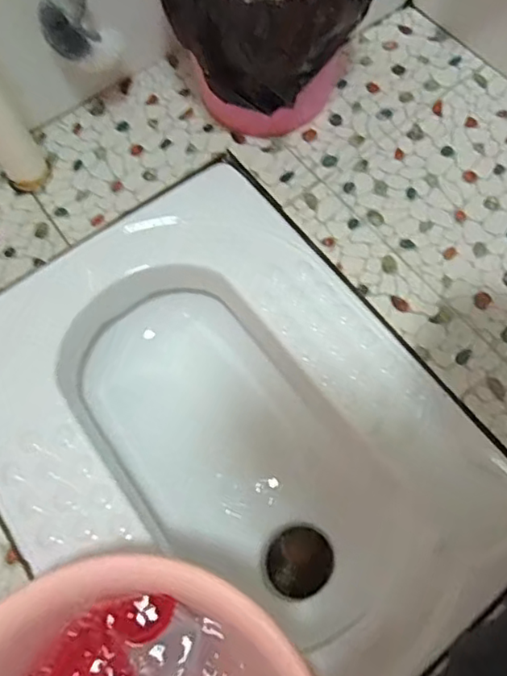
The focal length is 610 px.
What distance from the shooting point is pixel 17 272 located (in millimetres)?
707

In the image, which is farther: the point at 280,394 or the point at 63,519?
the point at 280,394

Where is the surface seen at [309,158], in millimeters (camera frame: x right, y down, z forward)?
(72, -234, 751)

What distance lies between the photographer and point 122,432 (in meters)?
0.753

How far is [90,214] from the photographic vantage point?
73.1 cm

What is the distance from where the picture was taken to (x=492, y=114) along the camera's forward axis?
2.501 feet

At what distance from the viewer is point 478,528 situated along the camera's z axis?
61.7cm

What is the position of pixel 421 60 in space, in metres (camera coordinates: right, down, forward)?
(0.233, -0.387, 0.795)

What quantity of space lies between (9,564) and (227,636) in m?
0.229

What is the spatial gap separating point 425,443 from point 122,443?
35.1 centimetres

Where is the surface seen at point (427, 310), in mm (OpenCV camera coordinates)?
(195, -35, 678)

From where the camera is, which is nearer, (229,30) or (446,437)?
(229,30)

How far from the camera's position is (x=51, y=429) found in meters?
0.657

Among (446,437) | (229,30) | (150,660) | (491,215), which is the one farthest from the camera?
(491,215)

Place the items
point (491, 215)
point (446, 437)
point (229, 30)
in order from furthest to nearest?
point (491, 215) > point (446, 437) > point (229, 30)

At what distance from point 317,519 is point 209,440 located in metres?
0.157

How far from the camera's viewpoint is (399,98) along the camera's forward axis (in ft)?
2.550

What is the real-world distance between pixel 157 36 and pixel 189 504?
60.9cm

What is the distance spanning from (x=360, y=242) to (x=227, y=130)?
0.777 feet

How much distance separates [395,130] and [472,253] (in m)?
0.196

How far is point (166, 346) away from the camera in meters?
0.773

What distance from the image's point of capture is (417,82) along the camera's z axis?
784 mm

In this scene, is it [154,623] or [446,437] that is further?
[446,437]
